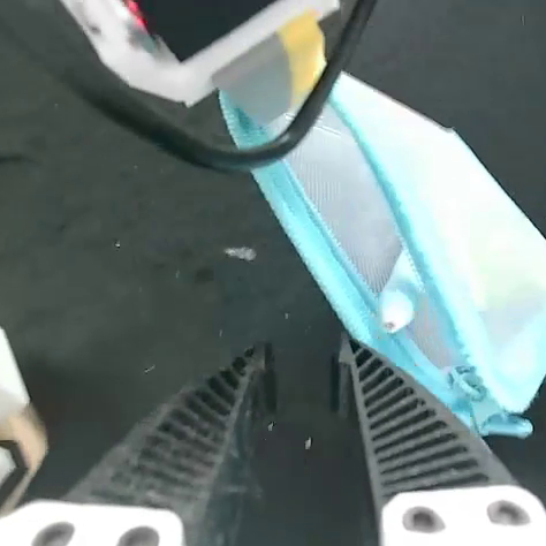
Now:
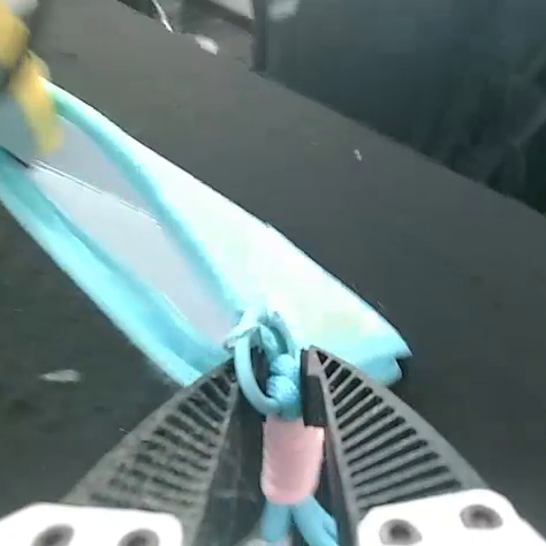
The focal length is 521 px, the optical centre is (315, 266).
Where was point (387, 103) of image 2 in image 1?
out of view
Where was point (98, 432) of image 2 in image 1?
[266, 313]
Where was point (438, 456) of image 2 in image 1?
on the gripper
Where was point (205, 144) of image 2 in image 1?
[402, 9]
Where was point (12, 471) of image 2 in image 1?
[195, 330]
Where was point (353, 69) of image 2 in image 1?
out of view
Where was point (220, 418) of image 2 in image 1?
on the gripper
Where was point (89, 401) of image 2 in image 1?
[261, 282]
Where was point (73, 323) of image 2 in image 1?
[252, 200]
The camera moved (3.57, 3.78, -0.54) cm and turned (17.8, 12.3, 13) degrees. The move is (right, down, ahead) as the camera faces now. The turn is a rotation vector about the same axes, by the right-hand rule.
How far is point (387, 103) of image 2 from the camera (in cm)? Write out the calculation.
In image 1: out of view, so can't triangulate
Depth ≈ 74.6 cm
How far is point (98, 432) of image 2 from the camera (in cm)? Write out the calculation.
In image 1: (266, 313)
Lens distortion: small
Corrected for the turn = (266, 313) rotated by (-17.8, -12.3, -13) degrees = (173, 518)
Shift in y = 518 − 432 = 86 px
Pixels from centre = 518 − 266 = 252 px
Depth = (focal length × move down − pixels from centre × move ahead) ÷ shift = (521 × 3.78 − 252 × (-0.54)) ÷ 86 = (1969.38 − (-136.08)) ÷ 86 = 2105.46 ÷ 86 = 24.5 cm
